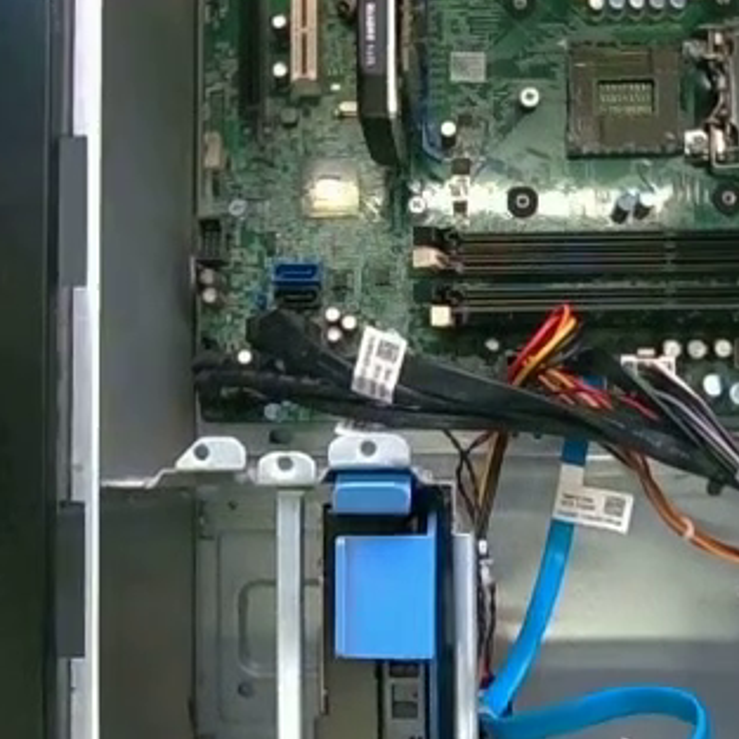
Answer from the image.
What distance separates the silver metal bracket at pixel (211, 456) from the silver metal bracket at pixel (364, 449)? Approximately 3.3 centimetres.
